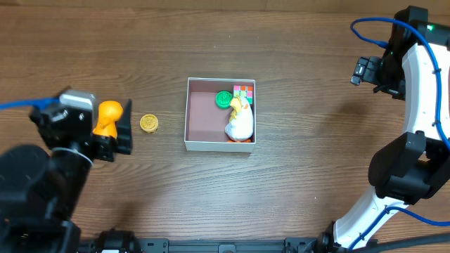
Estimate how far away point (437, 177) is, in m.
0.491
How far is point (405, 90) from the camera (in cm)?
71.8
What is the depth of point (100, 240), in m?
0.679
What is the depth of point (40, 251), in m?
0.368
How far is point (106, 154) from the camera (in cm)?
48.9
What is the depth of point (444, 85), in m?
0.515
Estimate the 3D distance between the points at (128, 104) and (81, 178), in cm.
13.8
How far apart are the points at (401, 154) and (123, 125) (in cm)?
41.5
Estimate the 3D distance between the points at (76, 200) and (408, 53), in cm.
58.8
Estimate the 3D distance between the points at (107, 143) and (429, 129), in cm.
47.5
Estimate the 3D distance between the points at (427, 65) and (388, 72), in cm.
15.1
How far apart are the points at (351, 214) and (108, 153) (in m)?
0.485
